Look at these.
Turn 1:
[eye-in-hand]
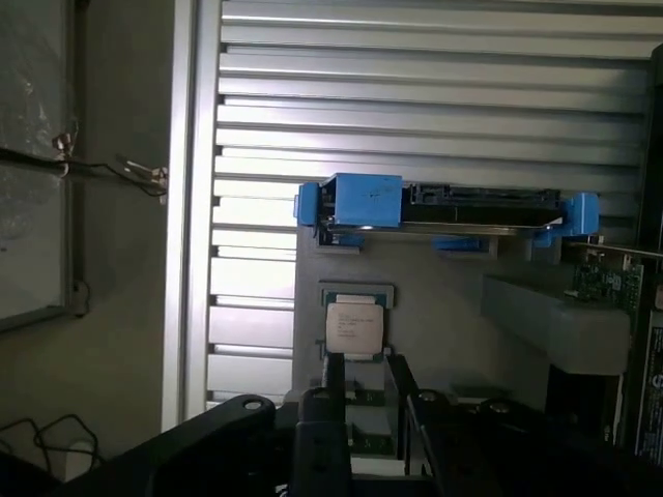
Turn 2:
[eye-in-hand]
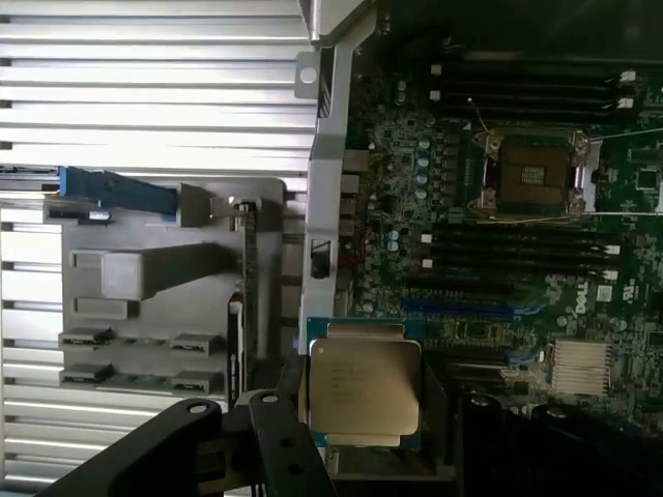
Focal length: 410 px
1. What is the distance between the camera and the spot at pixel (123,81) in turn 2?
around 38.5 centimeters
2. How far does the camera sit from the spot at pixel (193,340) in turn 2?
around 37.0 centimeters
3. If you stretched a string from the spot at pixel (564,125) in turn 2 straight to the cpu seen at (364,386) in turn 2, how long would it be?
around 30.9 centimeters
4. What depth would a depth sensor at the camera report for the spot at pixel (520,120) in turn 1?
around 31.1 centimeters
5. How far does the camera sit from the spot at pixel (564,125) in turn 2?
around 33.5 centimeters
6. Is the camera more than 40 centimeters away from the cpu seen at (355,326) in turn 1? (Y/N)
N
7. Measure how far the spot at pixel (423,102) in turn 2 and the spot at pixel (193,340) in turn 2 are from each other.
around 29.1 centimeters
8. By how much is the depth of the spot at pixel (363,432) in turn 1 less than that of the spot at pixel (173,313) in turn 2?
6.7 centimeters
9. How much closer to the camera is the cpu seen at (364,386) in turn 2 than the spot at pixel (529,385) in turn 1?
17.5 centimeters
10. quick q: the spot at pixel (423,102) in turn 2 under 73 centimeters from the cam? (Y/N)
Y
